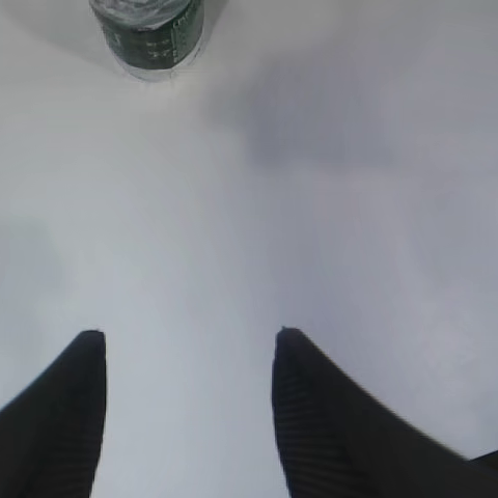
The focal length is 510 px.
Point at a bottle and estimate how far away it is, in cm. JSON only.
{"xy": [153, 35], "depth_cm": 25.5}
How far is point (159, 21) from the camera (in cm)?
24.2
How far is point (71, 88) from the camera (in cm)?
32.8
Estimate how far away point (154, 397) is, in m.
0.312
